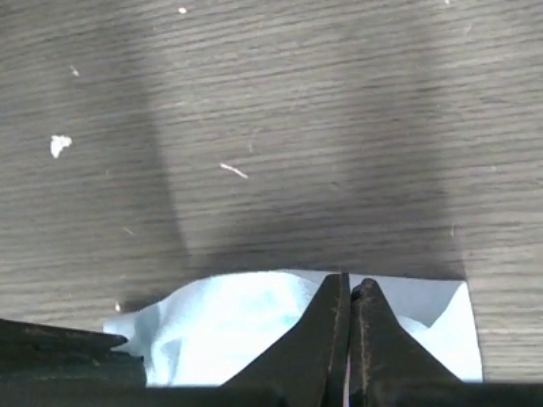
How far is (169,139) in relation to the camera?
0.20 m

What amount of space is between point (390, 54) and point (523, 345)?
10.0 centimetres

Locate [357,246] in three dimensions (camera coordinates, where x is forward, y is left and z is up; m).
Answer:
(0.187, -0.028, -0.014)

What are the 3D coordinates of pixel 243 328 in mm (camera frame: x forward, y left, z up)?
(192, 8, -41)

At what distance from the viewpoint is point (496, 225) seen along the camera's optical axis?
168 millimetres

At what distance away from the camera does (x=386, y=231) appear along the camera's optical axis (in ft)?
0.60

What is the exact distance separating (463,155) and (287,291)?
0.225 ft

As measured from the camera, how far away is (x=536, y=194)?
0.16 m

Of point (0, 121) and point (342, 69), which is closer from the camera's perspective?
point (342, 69)

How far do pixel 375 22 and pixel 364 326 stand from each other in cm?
9.5

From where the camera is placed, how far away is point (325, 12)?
16.7 cm

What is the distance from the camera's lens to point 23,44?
0.21m

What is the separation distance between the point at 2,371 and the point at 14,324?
0.87 inches

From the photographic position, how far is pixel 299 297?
0.606ft

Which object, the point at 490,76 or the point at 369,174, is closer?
the point at 490,76

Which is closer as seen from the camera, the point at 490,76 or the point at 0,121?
the point at 490,76

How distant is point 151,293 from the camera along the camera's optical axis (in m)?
0.22

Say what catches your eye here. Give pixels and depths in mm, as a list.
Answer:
- cloth (213, 322): 193 mm
